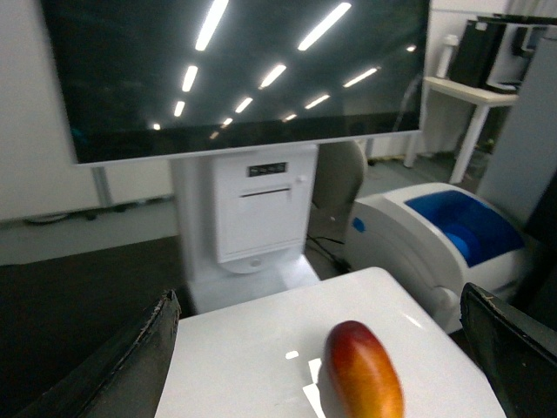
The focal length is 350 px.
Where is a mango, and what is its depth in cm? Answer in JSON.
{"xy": [364, 375], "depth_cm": 31.1}
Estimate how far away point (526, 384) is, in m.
0.076
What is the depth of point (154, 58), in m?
0.283
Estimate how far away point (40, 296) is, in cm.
49.7
